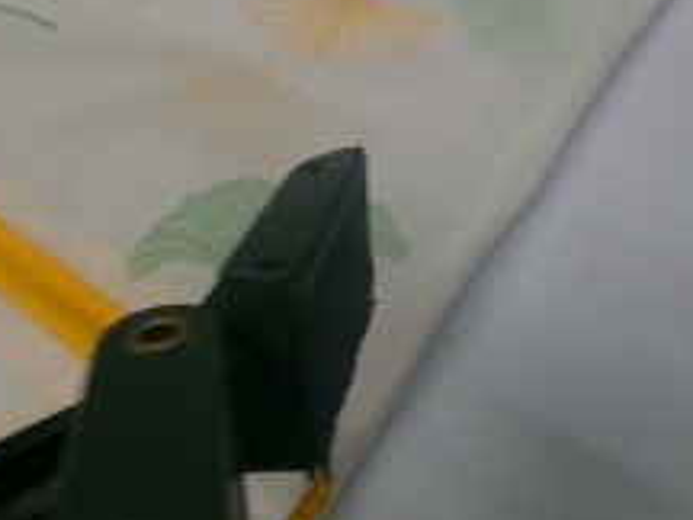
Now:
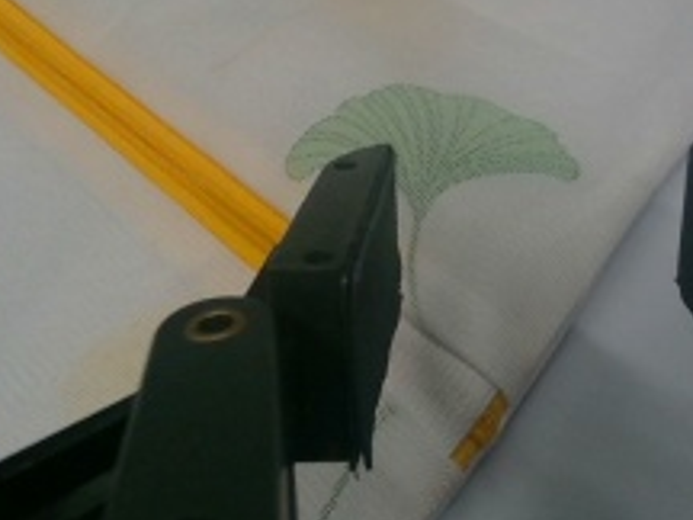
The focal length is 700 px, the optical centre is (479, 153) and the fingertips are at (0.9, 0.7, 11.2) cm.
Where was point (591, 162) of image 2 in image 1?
[420, 239]
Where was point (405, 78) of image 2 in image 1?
[248, 172]
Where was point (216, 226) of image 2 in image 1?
[61, 329]
